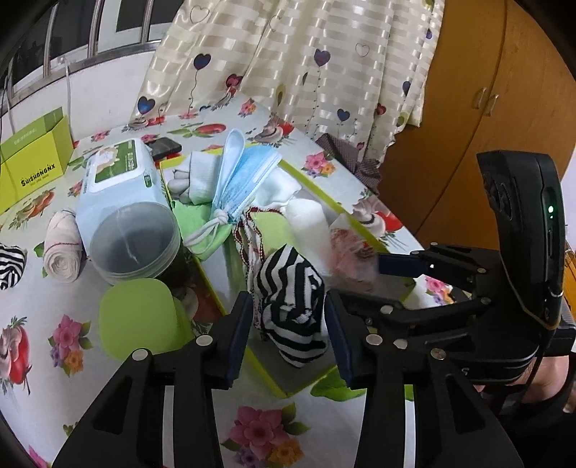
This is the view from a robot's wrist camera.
Depth check: is the point at 357,72 in front of the point at 444,135 from the camera's point of view?
Answer:
yes
what is distance of the point at 406,163 to the camera
(Unit: centimeters)
Answer:
81.0 cm
What distance separates the point at 361,347 from the camera? (Unit: centimeters)
Answer:
7.3 cm
From where this photo was taken, how far away is the point at 211,336? (Unit: centimeters)
Answer:
8.1 cm
Need depth of the point at 404,243 from the camera. (Unit: centimeters)
Answer:
25.8 cm
